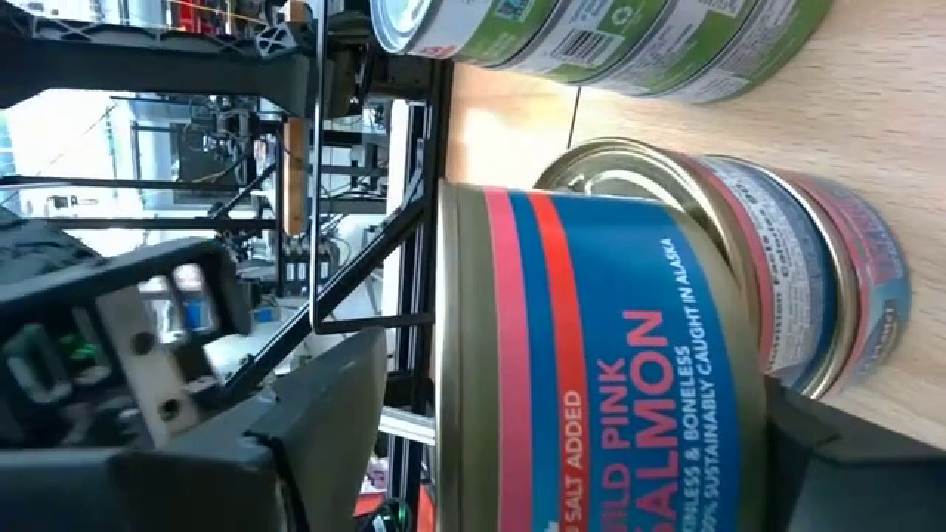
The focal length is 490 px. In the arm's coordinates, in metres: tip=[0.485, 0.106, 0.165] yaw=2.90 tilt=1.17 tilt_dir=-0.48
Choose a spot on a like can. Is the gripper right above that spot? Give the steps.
Like can: pixel (806, 274)
Where the gripper would land: (840, 306)
Offset right in the image ≈ 0.020 m (measured in the arm's xy plane; from this camera angle, the point appears left of the landing spot)
Offset up in the image ≈ 0.016 m
Image right, in the arm's axes = (cos(yaw), sin(yaw)) = (cos(2.90), sin(2.90)) = (-0.971, 0.239)
Image up, in the arm's axes = (-sin(yaw), cos(yaw)) = (-0.239, -0.971)
Move = offset right × image right + offset up × image up = 0.020 × (-0.971, 0.239) + 0.016 × (-0.239, -0.971) = (-0.023, -0.011) m
Goal = tip + move = (0.485, 0.106) + (-0.023, -0.011) = (0.462, 0.095) m
Distance to move = √((-0.023)² + (-0.011)²) = 0.025 m
Lined up (within 0.02 m)? 0.025 ≥ 0.02, so no
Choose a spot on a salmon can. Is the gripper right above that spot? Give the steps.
Salmon can: pixel (599, 370)
Where the gripper would land: (840, 306)
Offset right in the image ≈ 0.041 m (measured in the arm's xy plane; from this camera angle, the point appears left of the landing spot)
Offset up in the image ≈ 0.010 m (measured in the arm's xy plane; from this camera angle, the point appears below the landing spot)
Image right, in the arm's axes = (cos(yaw), sin(yaw)) = (cos(2.90), sin(2.90)) = (-0.971, 0.239)
Image up, in the arm's axes = (-sin(yaw), cos(yaw)) = (-0.239, -0.971)
Move = offset right × image right + offset up × image up = 0.041 × (-0.971, 0.239) + 0.010 × (-0.239, -0.971) = (-0.042, 0.000) m
Goal = tip + move = (0.485, 0.106) + (-0.042, 0.000) = (0.443, 0.106) m
Distance to move = √((-0.042)² + 0.000²) = 0.042 m
Lined up (within 0.02 m)? 0.042 ≥ 0.02, so no
